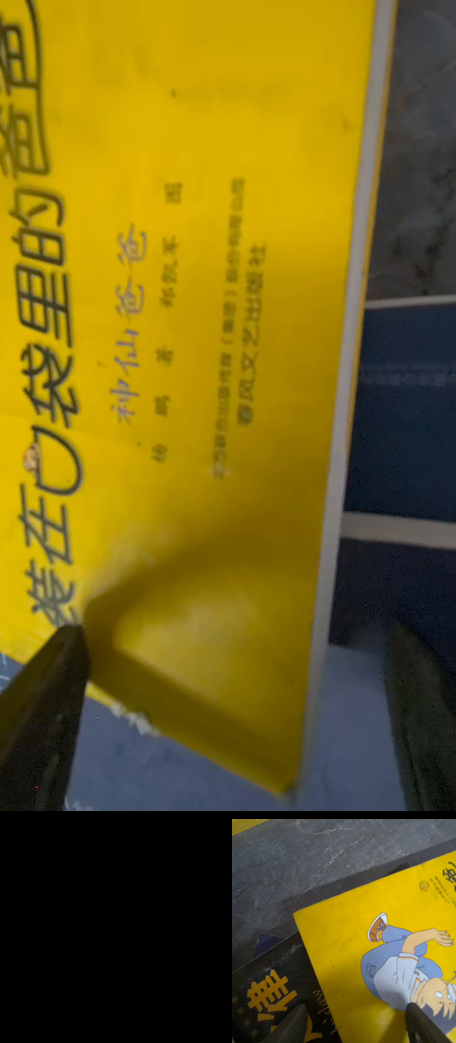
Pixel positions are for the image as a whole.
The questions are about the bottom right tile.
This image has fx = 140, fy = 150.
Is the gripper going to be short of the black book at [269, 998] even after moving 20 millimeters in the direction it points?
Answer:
no
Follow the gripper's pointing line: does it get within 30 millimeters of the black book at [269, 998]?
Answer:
no
